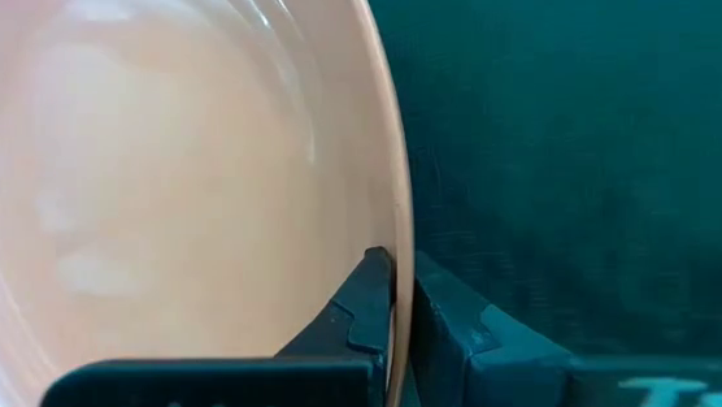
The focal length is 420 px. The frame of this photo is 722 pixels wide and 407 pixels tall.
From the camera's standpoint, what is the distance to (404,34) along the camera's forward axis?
0.145 m

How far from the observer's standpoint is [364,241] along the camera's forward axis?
113 millimetres

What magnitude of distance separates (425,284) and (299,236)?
55 millimetres

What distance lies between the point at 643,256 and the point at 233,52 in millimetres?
133

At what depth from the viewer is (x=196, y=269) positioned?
5.50 inches

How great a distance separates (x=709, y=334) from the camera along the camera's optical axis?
0.351 feet

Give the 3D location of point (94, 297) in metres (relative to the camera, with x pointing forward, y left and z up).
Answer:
(0.150, 0.095, -0.033)

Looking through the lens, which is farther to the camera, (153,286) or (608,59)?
(153,286)

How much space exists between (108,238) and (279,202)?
0.218ft

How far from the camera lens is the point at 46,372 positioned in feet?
0.513

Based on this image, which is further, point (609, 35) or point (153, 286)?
point (153, 286)

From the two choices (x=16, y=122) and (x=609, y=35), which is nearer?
(x=609, y=35)

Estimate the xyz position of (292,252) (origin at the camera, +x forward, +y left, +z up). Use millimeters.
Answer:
(129, 21, -15)

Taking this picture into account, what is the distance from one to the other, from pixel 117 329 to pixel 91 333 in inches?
0.46

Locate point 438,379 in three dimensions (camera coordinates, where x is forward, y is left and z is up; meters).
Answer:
(0.073, -0.013, -0.030)

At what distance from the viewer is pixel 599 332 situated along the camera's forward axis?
4.62 inches

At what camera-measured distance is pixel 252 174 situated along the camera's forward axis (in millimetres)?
133

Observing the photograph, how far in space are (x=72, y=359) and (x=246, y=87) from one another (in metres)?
0.118

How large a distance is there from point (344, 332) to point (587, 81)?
10.4 cm

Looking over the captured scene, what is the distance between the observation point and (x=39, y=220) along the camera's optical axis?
0.154 meters

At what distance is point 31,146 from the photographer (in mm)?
151
